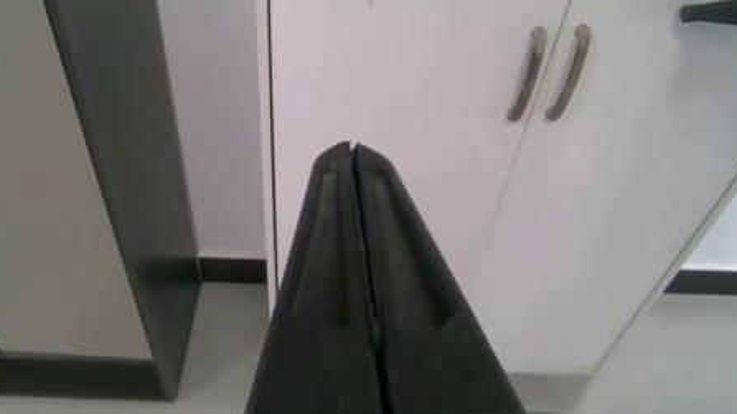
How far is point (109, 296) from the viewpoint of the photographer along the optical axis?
2.171 feet

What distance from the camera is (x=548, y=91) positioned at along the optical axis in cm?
49.1

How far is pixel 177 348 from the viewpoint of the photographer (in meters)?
0.86

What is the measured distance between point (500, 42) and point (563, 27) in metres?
0.05

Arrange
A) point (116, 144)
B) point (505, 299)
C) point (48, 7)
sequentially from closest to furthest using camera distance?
point (48, 7), point (116, 144), point (505, 299)

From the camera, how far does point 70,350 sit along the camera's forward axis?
0.75 meters

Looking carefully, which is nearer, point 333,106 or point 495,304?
point 333,106

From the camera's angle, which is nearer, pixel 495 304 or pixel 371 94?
pixel 371 94

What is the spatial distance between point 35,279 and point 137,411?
32.3 cm

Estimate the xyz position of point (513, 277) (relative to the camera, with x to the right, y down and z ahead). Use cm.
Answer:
(16.6, 8.1, 66.9)

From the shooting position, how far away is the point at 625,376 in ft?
3.31

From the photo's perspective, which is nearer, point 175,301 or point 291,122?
point 291,122

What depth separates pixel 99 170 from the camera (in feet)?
1.71

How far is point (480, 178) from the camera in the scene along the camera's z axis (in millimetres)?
558

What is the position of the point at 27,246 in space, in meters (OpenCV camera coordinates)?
(-0.392, 0.046, 0.593)

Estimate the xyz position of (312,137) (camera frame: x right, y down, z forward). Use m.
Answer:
(-0.054, -0.065, 0.511)

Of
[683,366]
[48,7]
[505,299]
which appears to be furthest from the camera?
[683,366]

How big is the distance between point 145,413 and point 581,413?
2.316 ft

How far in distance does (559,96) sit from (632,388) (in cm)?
70.0

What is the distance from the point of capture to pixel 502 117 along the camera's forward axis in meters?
0.51

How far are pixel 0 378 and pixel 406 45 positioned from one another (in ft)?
2.63

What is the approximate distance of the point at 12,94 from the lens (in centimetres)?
45.5

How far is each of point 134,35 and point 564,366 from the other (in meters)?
0.71
